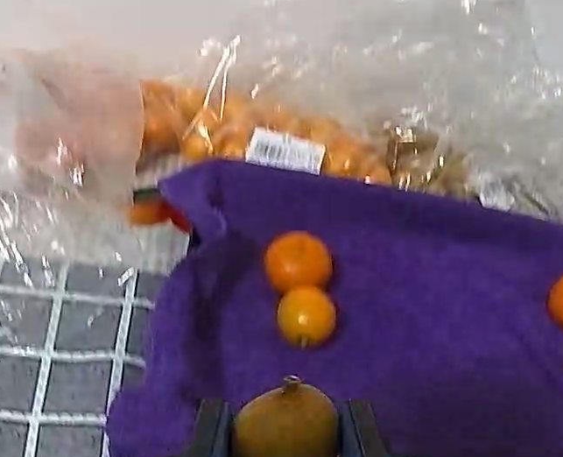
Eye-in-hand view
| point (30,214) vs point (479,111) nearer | point (30,214) |
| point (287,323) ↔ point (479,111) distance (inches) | 11 |
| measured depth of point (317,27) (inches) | 16 |
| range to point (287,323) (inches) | 12 |
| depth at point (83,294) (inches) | 12 |
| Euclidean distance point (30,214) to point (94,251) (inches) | 2 |
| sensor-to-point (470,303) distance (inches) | 14 |
